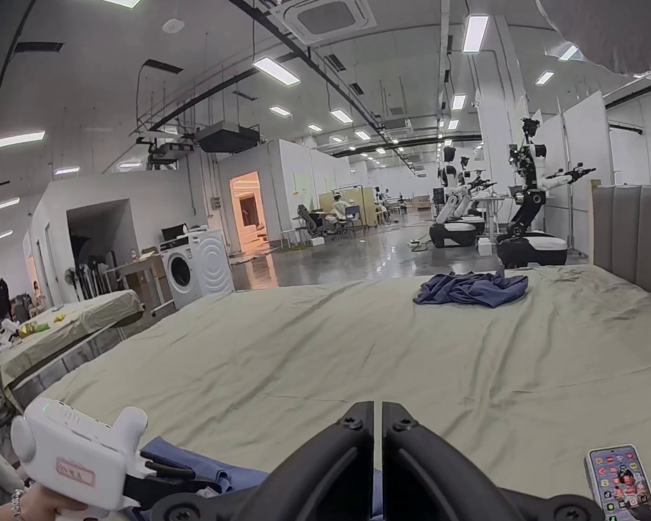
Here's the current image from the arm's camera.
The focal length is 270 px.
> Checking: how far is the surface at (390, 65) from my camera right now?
~6.17 m.
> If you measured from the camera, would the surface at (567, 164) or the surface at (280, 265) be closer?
The surface at (567, 164).
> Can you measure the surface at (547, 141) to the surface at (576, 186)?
~0.96 m.
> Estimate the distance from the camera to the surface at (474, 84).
~4.96 m.
